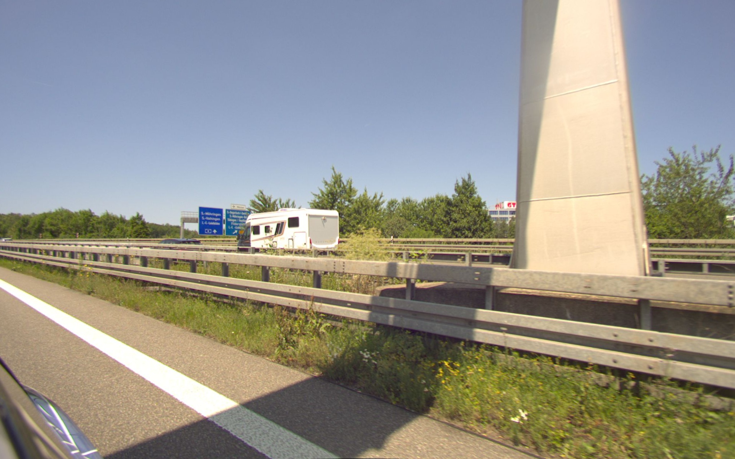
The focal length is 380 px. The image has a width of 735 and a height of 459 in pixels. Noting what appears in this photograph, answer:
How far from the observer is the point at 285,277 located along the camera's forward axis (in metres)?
9.07

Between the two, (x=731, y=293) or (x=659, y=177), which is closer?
(x=731, y=293)

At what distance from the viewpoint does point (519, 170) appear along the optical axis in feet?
14.7

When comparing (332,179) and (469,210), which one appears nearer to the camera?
(469,210)

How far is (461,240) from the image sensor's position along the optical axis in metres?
24.5

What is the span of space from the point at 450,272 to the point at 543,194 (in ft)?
4.58

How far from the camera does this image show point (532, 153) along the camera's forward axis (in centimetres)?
439

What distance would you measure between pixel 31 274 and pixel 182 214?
169ft

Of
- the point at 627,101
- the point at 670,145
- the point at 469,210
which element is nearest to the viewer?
the point at 627,101

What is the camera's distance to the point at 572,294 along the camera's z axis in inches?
141

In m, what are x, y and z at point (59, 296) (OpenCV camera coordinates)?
(-7.54, 1.66, 9.53)

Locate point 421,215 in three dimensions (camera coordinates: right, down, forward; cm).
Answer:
(802, -160, 5155)

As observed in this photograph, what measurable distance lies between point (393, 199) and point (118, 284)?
1792 inches

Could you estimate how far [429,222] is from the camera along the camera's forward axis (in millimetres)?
49449

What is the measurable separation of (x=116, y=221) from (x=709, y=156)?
84221 millimetres

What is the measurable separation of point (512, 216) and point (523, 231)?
0.69ft

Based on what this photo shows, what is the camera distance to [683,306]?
3.07 metres

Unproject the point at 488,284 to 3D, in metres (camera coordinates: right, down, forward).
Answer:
(1.34, 0.58, 4.06)

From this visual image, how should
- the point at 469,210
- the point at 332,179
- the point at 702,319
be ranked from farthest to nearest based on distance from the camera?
the point at 332,179, the point at 469,210, the point at 702,319

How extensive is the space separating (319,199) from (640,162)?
3339 cm

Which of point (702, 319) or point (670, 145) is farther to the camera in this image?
point (670, 145)

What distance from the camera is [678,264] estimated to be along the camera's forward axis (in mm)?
16805

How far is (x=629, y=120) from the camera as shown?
3.84m
